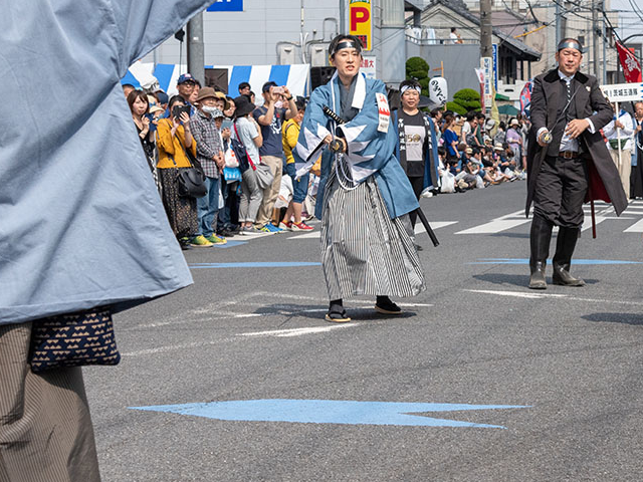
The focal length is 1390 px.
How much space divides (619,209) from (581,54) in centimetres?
126

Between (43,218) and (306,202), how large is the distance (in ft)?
57.6

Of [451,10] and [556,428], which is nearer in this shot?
[556,428]

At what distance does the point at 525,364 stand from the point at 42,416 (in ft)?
14.7

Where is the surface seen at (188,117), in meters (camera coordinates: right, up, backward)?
(-1.44, 1.34, -15.09)

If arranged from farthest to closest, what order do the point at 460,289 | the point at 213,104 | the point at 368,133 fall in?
1. the point at 213,104
2. the point at 460,289
3. the point at 368,133

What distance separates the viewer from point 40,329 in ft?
10.1

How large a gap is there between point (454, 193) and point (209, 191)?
12896mm

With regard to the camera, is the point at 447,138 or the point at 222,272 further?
the point at 447,138

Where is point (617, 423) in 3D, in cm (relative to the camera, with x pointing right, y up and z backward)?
(122, -75, -570)

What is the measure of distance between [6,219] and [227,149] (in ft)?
44.8

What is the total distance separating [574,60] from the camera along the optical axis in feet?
35.5

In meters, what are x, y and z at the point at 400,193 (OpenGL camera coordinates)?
(0.52, 0.32, -9.15)

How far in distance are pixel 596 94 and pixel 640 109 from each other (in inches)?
629

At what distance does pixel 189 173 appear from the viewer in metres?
14.7

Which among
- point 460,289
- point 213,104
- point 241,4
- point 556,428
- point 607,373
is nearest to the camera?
point 556,428

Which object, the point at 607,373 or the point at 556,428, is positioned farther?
the point at 607,373

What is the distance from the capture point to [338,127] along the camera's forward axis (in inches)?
359

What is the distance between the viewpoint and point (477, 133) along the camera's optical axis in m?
34.1

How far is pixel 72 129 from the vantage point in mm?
3118

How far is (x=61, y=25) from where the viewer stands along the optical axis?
121 inches

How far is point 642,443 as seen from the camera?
17.4ft

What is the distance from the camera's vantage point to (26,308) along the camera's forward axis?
302cm
